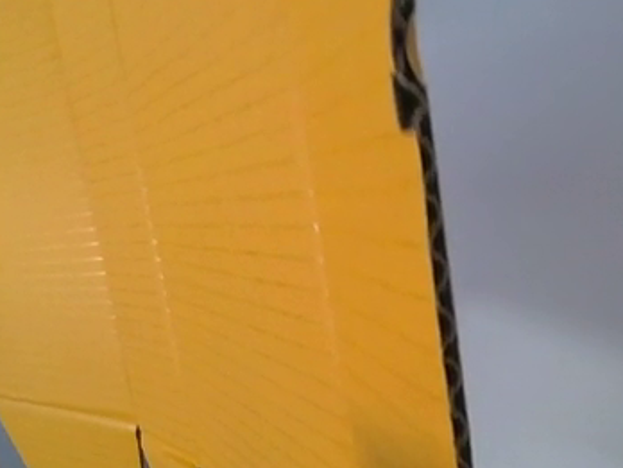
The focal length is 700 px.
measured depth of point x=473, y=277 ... 18.8 inches
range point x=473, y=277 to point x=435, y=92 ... 9.0 inches
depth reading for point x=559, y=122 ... 18.6 inches
